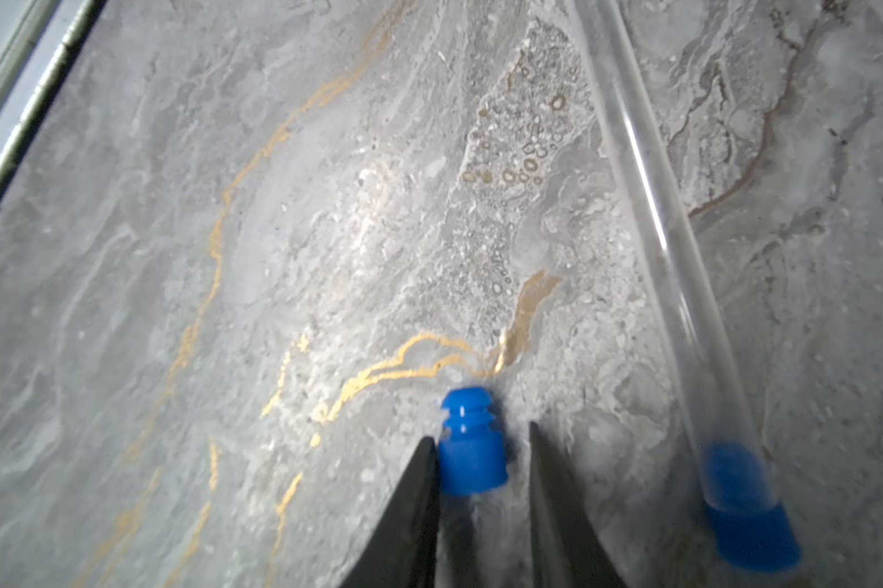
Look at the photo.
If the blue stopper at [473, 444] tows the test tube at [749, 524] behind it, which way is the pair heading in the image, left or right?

Left.

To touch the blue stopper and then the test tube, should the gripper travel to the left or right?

Right.

